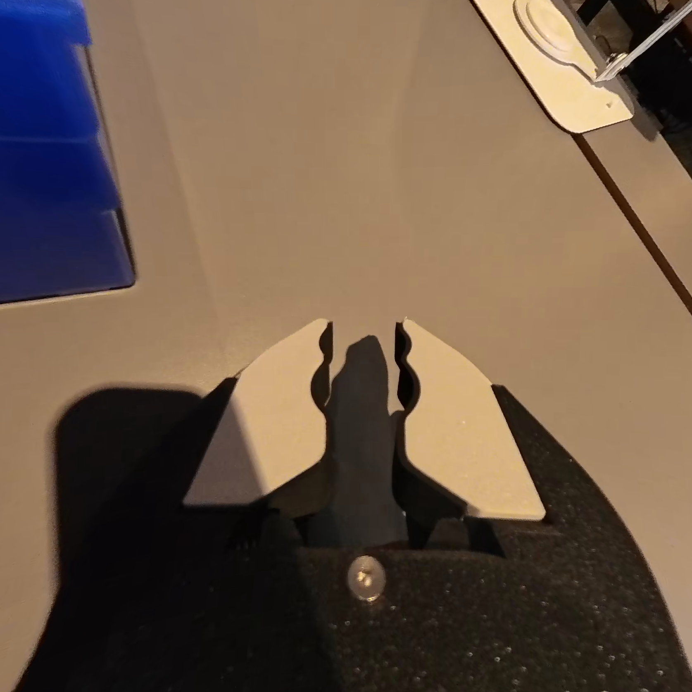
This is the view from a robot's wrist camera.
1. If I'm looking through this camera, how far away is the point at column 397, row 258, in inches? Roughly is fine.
7 inches
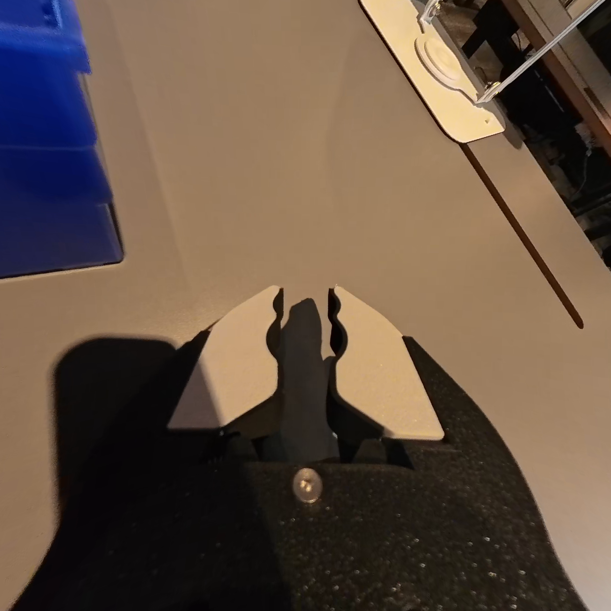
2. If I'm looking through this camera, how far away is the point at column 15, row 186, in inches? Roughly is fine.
3 inches
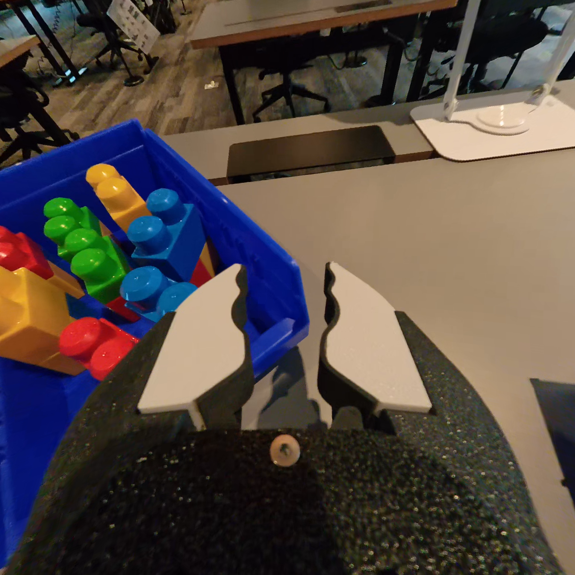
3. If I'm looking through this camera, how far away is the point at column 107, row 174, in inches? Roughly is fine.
9 inches
